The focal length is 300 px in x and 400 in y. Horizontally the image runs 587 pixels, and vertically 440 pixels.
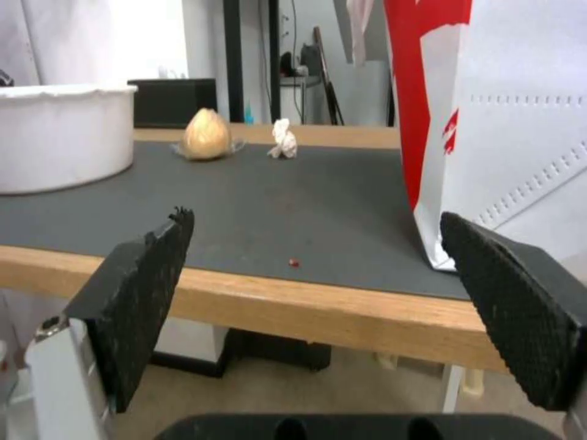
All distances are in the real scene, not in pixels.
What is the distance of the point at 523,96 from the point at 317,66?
7.734ft

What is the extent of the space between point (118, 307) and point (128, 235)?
256 millimetres

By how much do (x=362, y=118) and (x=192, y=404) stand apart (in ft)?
7.906

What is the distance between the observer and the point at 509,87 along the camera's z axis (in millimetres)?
192

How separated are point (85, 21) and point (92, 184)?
28.97 inches

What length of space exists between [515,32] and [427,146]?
0.074 metres

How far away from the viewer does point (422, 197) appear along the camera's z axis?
244 millimetres

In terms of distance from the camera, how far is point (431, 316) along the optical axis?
0.653 feet

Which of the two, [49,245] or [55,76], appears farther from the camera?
[55,76]

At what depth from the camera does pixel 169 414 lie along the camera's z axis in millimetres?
1089

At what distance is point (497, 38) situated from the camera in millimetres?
191

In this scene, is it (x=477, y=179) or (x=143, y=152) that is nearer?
(x=477, y=179)

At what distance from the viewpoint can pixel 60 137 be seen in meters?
0.369

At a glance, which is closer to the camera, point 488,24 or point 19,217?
point 488,24

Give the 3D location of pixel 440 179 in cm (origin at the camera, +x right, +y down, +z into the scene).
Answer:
(10.9, -2.0, 22.1)

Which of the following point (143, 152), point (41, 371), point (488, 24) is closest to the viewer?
point (41, 371)

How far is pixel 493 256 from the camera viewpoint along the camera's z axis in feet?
0.311

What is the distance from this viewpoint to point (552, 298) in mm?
75

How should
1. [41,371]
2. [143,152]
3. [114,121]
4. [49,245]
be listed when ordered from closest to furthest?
[41,371] → [49,245] → [114,121] → [143,152]

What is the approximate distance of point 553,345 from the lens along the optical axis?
74mm

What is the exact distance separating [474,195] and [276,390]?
3.536 feet

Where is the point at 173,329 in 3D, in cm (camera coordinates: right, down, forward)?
(-48.5, 34.6, 121.0)

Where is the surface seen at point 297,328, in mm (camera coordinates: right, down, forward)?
(3, 62, 218)
